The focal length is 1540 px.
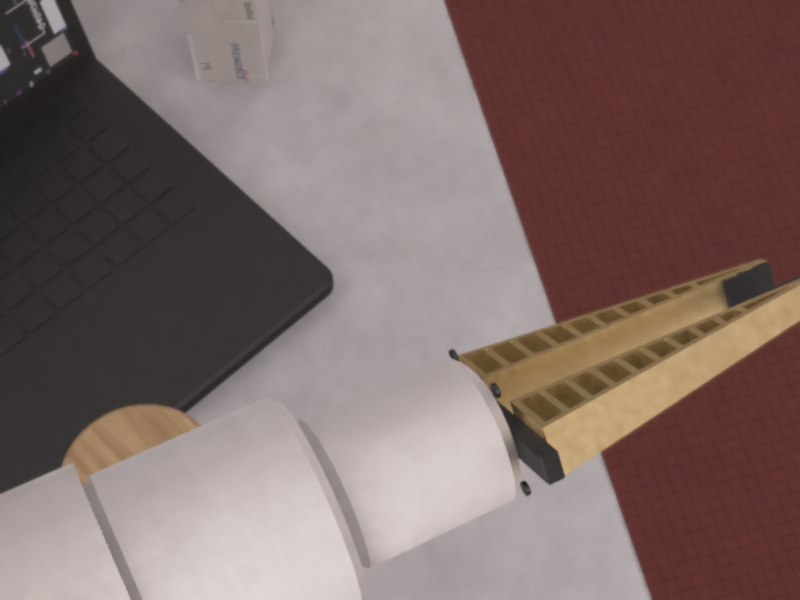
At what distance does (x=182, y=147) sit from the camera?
0.853m

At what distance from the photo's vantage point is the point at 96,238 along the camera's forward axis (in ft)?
2.701

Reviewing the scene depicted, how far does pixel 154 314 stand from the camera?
2.625ft

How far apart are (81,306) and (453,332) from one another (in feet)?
0.639

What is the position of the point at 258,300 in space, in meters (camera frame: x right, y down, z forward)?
(-0.074, 0.000, 0.803)

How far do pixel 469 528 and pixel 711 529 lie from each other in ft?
2.452

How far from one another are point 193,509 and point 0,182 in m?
0.452

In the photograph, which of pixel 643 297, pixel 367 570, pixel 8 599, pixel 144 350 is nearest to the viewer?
pixel 8 599

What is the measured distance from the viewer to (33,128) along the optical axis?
86.1 centimetres

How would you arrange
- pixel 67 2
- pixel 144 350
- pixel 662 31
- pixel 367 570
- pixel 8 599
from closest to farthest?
1. pixel 8 599
2. pixel 367 570
3. pixel 144 350
4. pixel 67 2
5. pixel 662 31

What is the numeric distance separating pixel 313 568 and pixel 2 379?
0.384 m

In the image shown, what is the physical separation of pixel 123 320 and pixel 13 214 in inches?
3.70

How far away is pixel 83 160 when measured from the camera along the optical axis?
84.9cm

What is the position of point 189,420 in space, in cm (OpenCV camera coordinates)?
(-8.9, 5.1, 64.9)

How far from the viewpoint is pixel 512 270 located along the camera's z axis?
2.698 feet

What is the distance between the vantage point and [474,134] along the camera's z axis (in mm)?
868

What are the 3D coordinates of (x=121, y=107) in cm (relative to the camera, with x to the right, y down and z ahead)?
(-15.7, -10.9, 86.8)

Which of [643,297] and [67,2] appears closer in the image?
[643,297]

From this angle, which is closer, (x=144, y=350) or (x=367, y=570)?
(x=367, y=570)

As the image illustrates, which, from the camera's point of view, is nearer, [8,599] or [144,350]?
[8,599]

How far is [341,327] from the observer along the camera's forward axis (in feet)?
2.649

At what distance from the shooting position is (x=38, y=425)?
0.769 metres

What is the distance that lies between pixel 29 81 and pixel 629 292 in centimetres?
84.5
